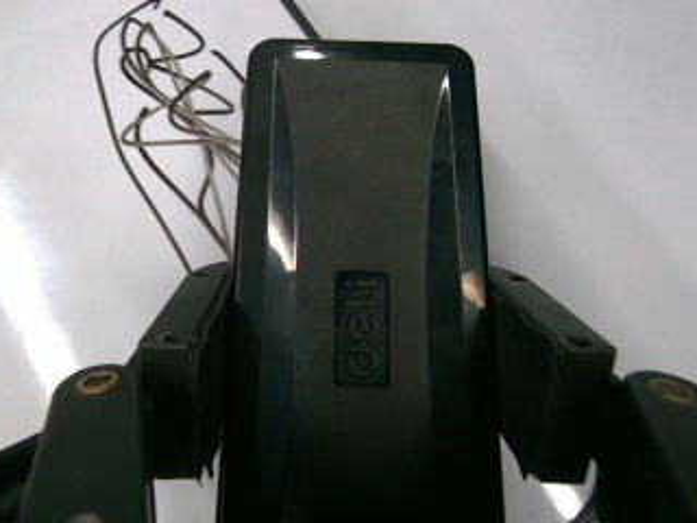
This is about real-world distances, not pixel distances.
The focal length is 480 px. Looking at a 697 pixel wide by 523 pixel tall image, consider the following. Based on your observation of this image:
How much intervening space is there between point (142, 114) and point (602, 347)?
0.390ft

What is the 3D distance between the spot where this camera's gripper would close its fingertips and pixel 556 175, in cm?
7.2

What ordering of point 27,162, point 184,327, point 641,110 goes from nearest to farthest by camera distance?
point 184,327 < point 27,162 < point 641,110

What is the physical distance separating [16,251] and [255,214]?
75 millimetres

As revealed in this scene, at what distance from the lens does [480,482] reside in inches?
2.88

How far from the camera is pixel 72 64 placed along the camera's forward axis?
0.126 m

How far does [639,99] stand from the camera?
148 millimetres

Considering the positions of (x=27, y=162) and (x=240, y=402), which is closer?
(x=240, y=402)

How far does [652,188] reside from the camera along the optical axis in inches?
5.55

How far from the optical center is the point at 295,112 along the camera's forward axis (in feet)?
0.274

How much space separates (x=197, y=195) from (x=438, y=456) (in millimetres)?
85

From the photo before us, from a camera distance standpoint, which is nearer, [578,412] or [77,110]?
[578,412]

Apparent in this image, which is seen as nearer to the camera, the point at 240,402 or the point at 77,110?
the point at 240,402

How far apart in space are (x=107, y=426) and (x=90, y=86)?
0.111 metres

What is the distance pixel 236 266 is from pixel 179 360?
2.3 centimetres

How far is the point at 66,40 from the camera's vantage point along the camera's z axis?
12.8 cm

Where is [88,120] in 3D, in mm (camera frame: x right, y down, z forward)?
(-71, -38, 122)

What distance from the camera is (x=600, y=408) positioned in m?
0.066

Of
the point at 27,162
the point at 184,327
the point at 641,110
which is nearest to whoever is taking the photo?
the point at 184,327

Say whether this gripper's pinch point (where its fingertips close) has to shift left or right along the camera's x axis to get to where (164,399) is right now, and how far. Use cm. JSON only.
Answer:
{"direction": "left", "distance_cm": 2.2}

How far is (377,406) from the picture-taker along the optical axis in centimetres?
7.3

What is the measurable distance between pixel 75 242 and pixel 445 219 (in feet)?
0.300

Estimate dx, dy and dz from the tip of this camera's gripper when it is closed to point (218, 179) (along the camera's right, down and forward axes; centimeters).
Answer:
(-3.2, -2.8, 0.9)

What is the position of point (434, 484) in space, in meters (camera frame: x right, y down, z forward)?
(0.013, 0.033, 0.071)

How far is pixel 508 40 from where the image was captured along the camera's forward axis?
0.487ft

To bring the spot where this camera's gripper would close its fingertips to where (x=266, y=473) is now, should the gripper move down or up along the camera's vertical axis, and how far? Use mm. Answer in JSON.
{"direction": "down", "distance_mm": 26}

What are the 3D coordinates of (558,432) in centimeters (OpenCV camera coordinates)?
(2.8, 2.3, 6.6)
